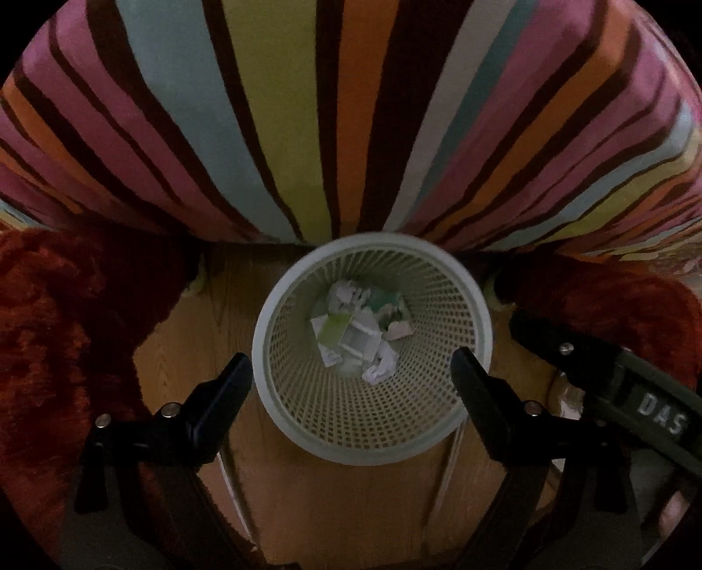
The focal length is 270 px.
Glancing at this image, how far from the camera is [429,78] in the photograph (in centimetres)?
8.1

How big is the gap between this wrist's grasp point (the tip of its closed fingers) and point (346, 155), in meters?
0.106

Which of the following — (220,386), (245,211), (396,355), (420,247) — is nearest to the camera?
(220,386)

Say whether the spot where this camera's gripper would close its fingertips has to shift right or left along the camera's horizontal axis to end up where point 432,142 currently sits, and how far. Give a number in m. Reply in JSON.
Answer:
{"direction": "right", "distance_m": 0.043}

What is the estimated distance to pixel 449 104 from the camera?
9.4 centimetres

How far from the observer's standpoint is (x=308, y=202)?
18.9 cm

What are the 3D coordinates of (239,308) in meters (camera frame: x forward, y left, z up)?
(0.472, 0.206, -0.042)

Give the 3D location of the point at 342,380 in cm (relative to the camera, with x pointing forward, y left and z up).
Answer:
(43.2, 1.3, -15.8)

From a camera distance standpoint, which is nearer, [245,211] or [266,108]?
[266,108]

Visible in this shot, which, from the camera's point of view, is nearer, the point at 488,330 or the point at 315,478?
the point at 488,330

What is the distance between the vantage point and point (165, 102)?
7.7cm

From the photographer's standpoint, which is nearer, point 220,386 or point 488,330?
point 220,386

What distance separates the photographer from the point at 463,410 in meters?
0.262

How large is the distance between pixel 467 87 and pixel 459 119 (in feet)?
0.069

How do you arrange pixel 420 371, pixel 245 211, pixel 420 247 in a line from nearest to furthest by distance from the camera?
pixel 245 211 → pixel 420 247 → pixel 420 371

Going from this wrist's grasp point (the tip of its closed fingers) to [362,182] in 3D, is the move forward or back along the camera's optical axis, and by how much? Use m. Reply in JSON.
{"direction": "forward", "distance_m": 0.033}

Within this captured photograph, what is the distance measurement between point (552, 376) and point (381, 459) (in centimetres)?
55.8

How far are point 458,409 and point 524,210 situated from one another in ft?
0.721

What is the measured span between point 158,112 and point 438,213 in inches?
8.13

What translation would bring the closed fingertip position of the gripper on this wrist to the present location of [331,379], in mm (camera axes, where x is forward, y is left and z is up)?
(290, 31, -117)

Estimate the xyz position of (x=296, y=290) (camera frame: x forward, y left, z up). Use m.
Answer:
(0.280, 0.057, -0.004)

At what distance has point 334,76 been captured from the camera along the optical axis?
83mm

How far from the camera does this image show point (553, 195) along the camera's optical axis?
0.155 metres

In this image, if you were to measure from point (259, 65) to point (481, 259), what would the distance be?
52.5 centimetres

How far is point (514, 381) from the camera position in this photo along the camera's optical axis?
0.507 meters

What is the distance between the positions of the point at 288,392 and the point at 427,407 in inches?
6.67

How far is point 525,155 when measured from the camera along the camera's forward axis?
0.119m
